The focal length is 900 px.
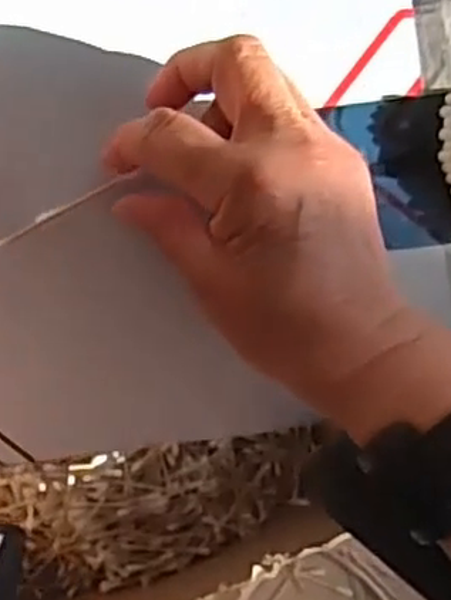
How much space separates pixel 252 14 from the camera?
358mm

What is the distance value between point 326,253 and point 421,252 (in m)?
0.086

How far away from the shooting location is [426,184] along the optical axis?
36.8 centimetres

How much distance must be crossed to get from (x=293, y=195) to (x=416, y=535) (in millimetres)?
116

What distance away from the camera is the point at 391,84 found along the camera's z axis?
0.365 metres

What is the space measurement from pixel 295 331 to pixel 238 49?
99mm

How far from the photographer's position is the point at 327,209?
0.979 ft

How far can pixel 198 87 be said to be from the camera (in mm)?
329

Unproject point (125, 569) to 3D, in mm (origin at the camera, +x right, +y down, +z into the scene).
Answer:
(-80, 215, 722)

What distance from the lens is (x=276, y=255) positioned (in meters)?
0.292

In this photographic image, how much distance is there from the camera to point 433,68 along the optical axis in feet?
1.205

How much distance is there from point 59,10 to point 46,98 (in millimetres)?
36

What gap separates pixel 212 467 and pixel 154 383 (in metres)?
0.363

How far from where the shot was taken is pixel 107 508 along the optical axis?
0.710m

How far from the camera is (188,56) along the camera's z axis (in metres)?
0.326

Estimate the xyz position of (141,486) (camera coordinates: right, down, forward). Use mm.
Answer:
(-67, 147, 712)

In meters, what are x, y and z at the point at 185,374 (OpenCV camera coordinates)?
(-0.017, 0.031, 0.374)
